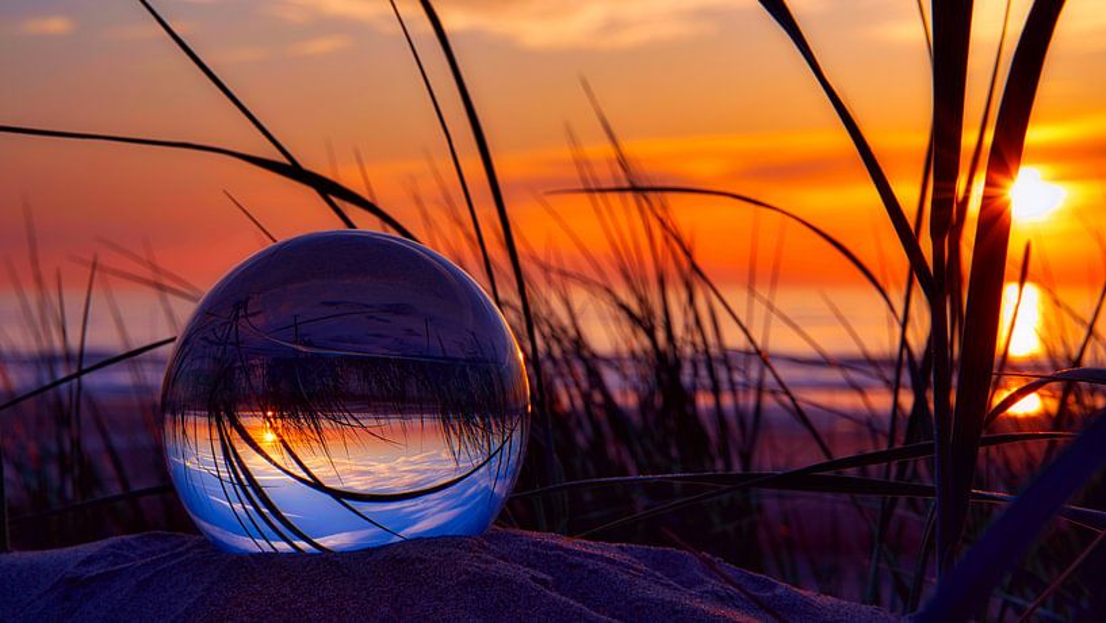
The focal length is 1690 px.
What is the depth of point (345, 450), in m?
0.378
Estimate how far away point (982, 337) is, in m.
0.322
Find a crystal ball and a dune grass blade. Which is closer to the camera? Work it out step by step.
Crystal ball: pixel (343, 398), depth ≈ 37.9 cm
Dune grass blade: pixel (808, 469), depth ≈ 34.0 cm
Comparison: 34.0 < 37.9
Answer: dune grass blade
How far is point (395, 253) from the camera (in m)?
0.401
